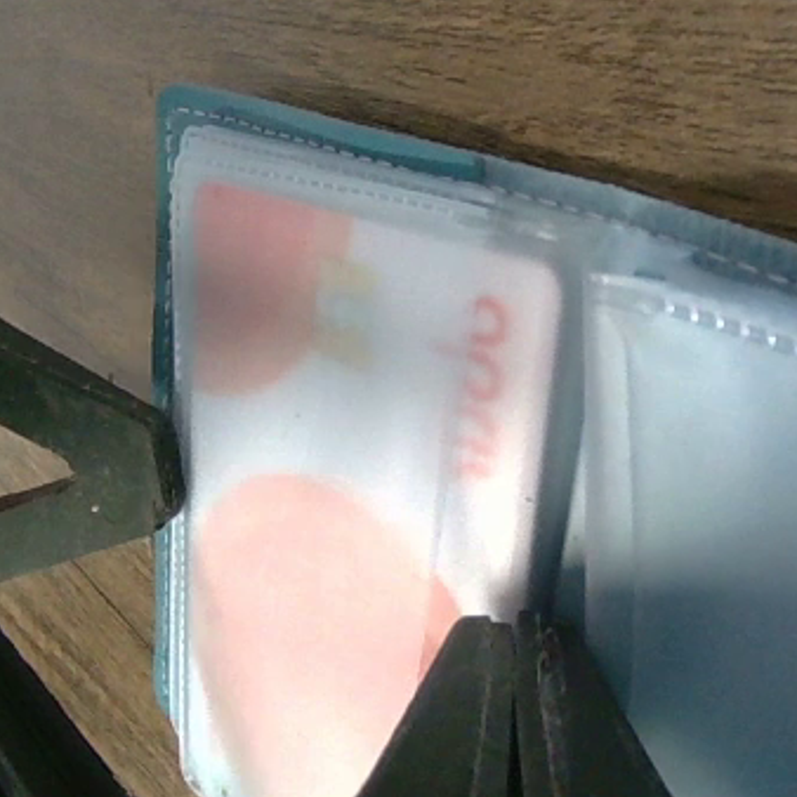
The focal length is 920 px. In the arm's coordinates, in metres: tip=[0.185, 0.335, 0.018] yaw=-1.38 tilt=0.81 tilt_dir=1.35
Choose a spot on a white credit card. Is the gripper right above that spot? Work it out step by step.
White credit card: at (340, 484)
Going straight down, the gripper lands at: (558, 651)
Gap right in the picture ≈ -0.021 m
Gap up in the picture ≈ 0.016 m
Picture right, in the arm's axes = (cos(yaw), sin(yaw)) = (cos(-1.38), sin(-1.38)) = (0.190, -0.982)
Picture up, in the arm's axes = (-sin(yaw), cos(yaw)) = (0.982, 0.190)
Move = gap right × picture right + gap up × picture up = -0.021 × (0.190, -0.982) + 0.016 × (0.982, 0.190) = (0.012, 0.024) m
New position = tip + move = (0.185, 0.335) + (0.012, 0.024) = (0.197, 0.359) m
Distance to move = √(0.012² + 0.024²) = 0.027 m
Lined up (within 0.02 m)? 0.027 ≥ 0.02, so no
